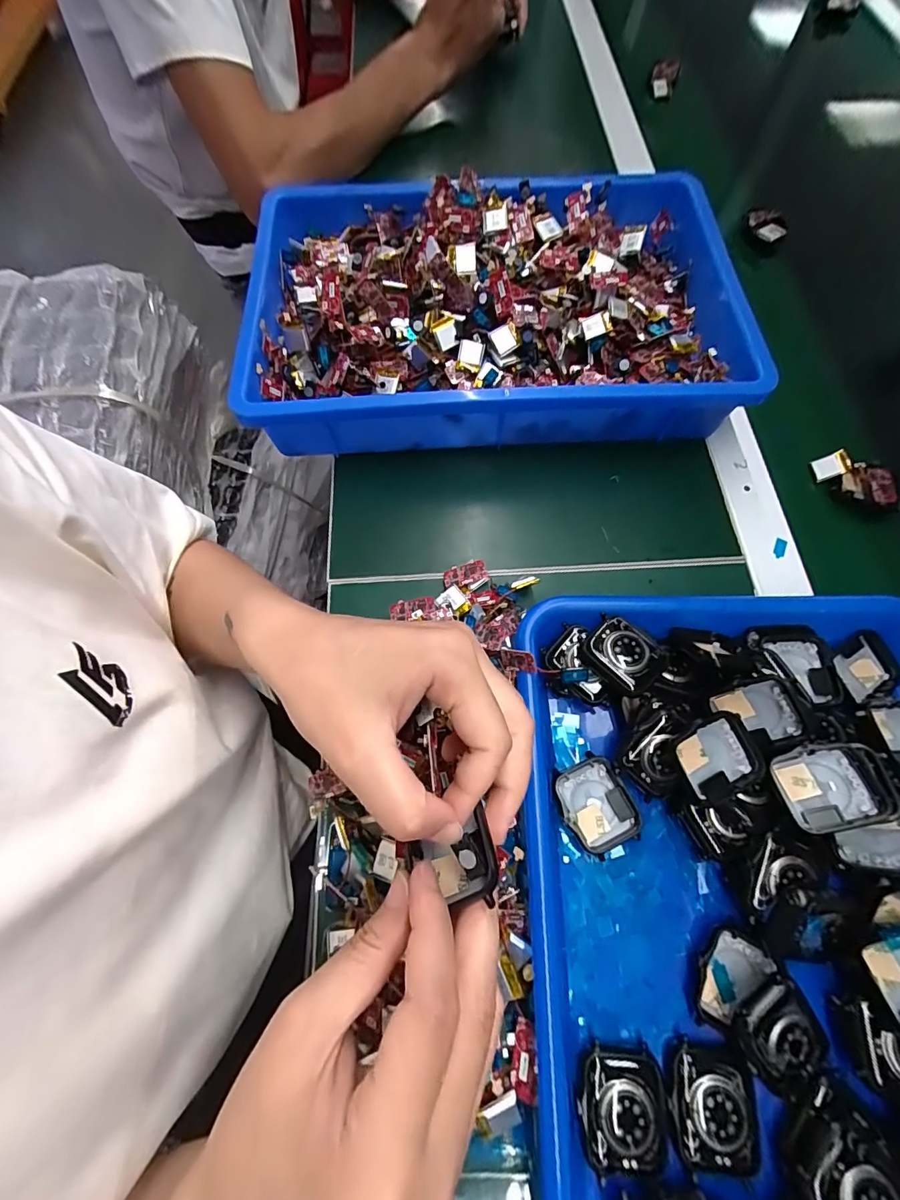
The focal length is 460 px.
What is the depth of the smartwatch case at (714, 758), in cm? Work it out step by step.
Edge pixels: (698, 723), (738, 792)
Actual size ≈ 4.0 cm
Size in the image = √((738 − 698)² + (792 − 723)²) = 80 px
Depth = focal length × actual size / size in the image = 460 × 4.0 / 80 = 23.0 cm
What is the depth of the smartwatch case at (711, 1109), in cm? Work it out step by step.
Edge pixels: (705, 1045), (719, 1174)
Actual size ≈ 5.7 cm
Size in the image = √((719 − 705)² + (1174 − 1045)²) = 130 px
Depth = focal length × actual size / size in the image = 460 × 5.7 / 130 = 20.2 cm
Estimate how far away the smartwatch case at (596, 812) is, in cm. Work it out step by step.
Edge pixels: (572, 766), (618, 846)
Actual size ≈ 5.0 cm
Size in the image = √((618 − 572)² + (846 − 766)²) = 92 px
Depth = focal length × actual size / size in the image = 460 × 5.0 / 92 = 25.0 cm
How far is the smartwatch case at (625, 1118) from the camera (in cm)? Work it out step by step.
Edge pixels: (619, 1045), (619, 1175)
Actual size ≈ 5.8 cm
Size in the image = 1175 − 1045 = 130 px
Depth = focal length × actual size / size in the image = 460 × 5.8 / 130 = 20.5 cm
